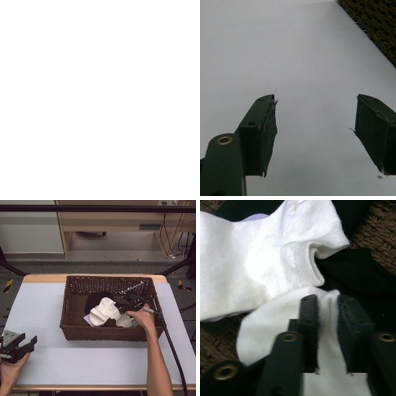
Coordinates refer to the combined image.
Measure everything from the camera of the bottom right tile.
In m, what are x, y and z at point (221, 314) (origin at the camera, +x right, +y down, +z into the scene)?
(-0.050, 0.011, 0.122)

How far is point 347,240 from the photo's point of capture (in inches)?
4.99

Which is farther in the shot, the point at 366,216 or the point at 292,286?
the point at 366,216

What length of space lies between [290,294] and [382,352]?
5.5 centimetres

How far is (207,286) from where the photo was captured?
125 mm

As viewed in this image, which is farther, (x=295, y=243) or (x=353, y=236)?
(x=353, y=236)

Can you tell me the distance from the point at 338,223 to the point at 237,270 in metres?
0.082

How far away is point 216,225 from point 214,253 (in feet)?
0.077

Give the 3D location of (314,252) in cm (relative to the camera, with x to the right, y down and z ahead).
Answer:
(1.1, -3.0, 11.7)

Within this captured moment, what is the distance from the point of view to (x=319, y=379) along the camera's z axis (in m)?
0.095

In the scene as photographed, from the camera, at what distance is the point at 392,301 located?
0.116 metres

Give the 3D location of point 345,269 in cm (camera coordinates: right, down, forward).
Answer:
(3.3, -2.0, 12.3)

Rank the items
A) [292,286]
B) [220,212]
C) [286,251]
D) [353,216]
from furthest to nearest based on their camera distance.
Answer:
1. [220,212]
2. [353,216]
3. [286,251]
4. [292,286]

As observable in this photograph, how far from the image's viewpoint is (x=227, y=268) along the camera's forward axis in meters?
0.134

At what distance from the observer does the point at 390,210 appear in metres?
0.156

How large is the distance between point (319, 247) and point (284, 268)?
0.027 m

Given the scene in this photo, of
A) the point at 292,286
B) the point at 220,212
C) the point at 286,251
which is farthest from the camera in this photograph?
the point at 220,212

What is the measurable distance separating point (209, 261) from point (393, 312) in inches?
5.22

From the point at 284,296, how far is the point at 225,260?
0.064 meters

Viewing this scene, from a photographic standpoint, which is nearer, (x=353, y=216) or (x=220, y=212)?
(x=353, y=216)

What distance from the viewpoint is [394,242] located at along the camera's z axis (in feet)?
0.485

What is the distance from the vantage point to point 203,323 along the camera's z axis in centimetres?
16.5

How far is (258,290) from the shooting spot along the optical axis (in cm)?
13.1
